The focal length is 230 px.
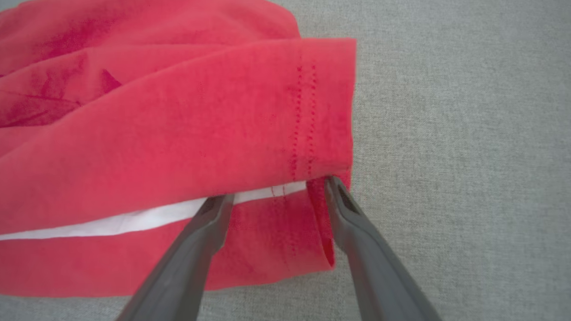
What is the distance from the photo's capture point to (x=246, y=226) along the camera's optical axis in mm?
104

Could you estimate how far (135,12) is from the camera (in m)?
0.137

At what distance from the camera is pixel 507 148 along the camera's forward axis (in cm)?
12.8

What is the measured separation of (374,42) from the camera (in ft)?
0.528

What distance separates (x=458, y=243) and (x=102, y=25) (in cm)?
23.6

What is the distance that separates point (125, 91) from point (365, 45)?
14.7 cm

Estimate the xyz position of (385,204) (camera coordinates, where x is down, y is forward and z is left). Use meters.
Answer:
(0.024, 0.120, -0.054)

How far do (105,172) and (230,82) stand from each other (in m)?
0.065

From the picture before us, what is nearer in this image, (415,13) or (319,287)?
(319,287)

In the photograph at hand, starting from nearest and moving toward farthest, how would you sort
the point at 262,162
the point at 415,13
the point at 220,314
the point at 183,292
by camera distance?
the point at 183,292 < the point at 262,162 < the point at 220,314 < the point at 415,13

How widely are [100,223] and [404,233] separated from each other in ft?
0.521

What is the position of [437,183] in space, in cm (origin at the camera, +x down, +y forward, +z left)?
(1.2, 12.2, -8.5)

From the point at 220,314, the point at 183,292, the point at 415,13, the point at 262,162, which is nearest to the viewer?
the point at 183,292

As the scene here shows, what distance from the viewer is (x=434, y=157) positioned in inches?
5.02

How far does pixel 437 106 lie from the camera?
139 mm

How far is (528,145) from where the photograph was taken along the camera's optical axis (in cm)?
12.8

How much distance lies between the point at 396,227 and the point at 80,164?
5.94 inches

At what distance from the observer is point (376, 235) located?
0.237 feet

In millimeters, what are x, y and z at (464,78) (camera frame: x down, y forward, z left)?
(-54, 147, -117)

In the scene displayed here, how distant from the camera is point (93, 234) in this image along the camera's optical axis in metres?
0.113

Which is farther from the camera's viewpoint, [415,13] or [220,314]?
[415,13]

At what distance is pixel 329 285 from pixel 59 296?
14.9 centimetres
